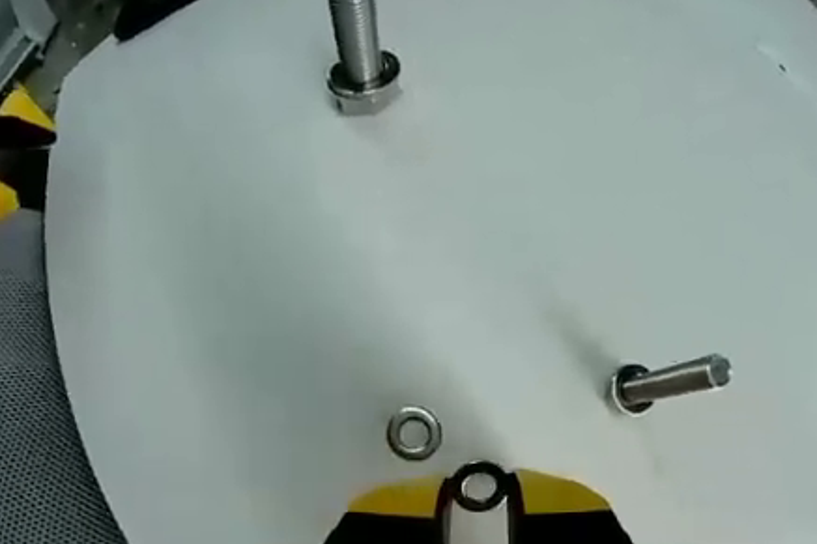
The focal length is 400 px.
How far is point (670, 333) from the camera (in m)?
0.15
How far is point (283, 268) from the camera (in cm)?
15.3
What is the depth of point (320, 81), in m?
0.19
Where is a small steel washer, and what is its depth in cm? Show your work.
Pixel: (410, 415)
Endpoints: (394, 414), (434, 454)
Span in pixels = √((434 − 394)² + (454 − 414)²) = 57 px
Physical span ≈ 2.0 cm
Depth = focal length × physical span / span in pixels = 400 × 2.0 / 57 = 14.0 cm
